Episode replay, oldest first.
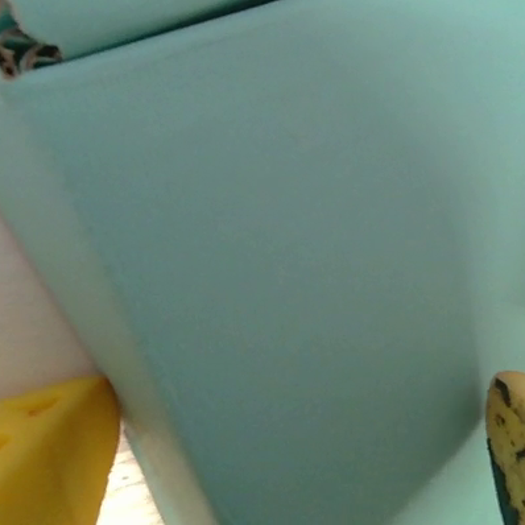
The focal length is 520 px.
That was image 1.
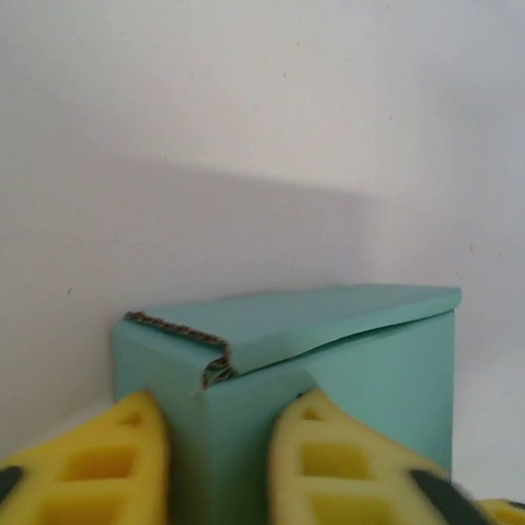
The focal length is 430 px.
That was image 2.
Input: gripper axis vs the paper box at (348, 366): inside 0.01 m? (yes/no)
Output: No.
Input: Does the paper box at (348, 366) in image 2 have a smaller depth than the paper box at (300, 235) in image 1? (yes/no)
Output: No.
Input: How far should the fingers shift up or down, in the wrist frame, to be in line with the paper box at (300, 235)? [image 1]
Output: Up 0.035 m.
